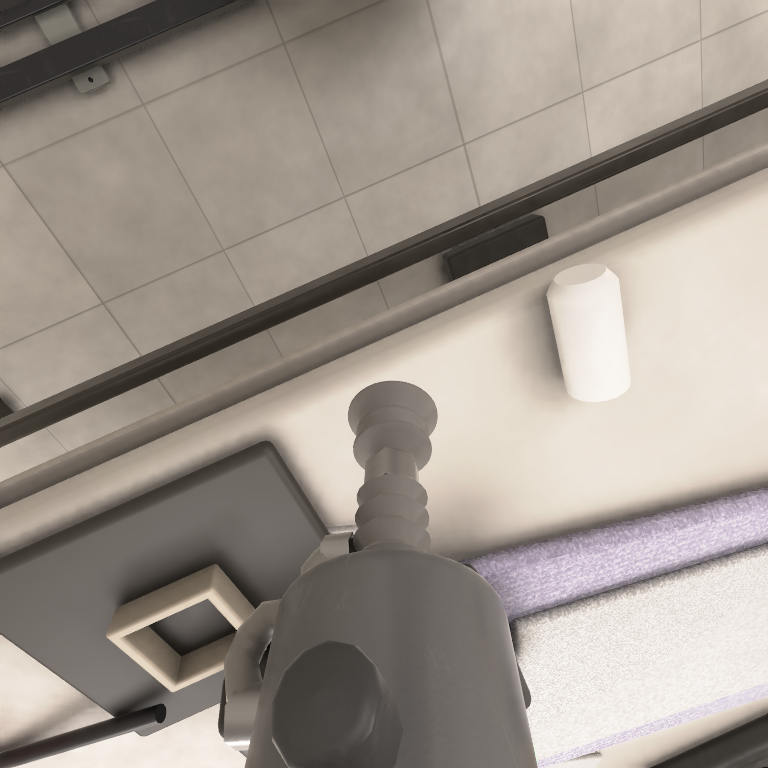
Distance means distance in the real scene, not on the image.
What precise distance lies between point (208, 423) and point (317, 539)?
0.139m

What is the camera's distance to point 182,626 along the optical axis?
16.07 inches

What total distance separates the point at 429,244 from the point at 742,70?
3.125 ft

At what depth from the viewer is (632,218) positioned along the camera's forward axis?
40.1 cm

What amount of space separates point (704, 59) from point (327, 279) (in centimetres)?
104.7

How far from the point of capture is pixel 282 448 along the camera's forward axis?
0.371m

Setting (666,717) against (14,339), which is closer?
(666,717)

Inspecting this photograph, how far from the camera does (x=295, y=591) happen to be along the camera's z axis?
70 mm

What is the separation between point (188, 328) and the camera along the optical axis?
3.532 feet

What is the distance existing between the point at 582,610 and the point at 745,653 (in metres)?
0.313

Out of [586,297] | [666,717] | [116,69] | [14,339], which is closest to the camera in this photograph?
[586,297]

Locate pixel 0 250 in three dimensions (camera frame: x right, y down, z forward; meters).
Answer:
(-0.800, -0.278, 0.933)

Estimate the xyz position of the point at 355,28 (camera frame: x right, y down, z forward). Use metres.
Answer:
(-0.057, -0.711, 0.895)

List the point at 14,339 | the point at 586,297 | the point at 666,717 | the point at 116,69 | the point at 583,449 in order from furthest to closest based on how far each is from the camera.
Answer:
1. the point at 14,339
2. the point at 116,69
3. the point at 666,717
4. the point at 583,449
5. the point at 586,297

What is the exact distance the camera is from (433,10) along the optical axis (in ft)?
2.978

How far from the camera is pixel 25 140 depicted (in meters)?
0.865

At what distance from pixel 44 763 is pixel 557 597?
57.6 centimetres

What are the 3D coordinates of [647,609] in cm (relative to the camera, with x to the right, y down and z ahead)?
(29.9, 25.6, 50.8)

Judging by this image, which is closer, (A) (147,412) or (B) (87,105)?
(B) (87,105)

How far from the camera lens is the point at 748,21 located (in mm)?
1037

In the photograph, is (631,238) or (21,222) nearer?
(631,238)

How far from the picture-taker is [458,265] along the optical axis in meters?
1.083

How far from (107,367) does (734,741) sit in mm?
1465
